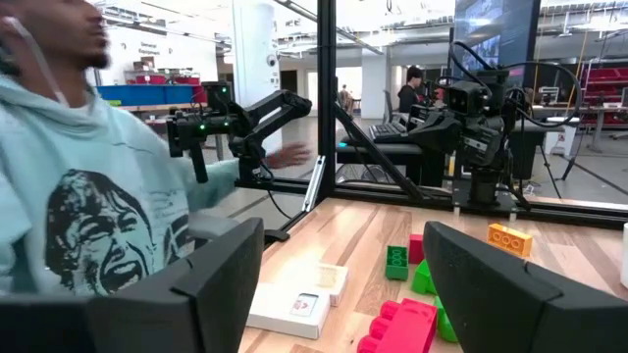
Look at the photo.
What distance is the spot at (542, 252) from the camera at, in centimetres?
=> It's about 52.8 centimetres away.
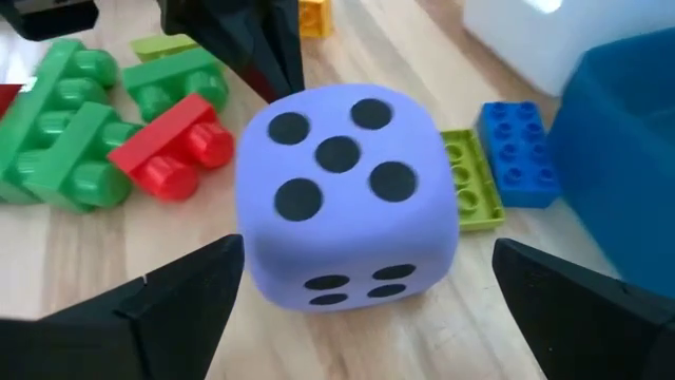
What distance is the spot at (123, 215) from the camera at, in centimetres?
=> It's about 21.1 centimetres away.
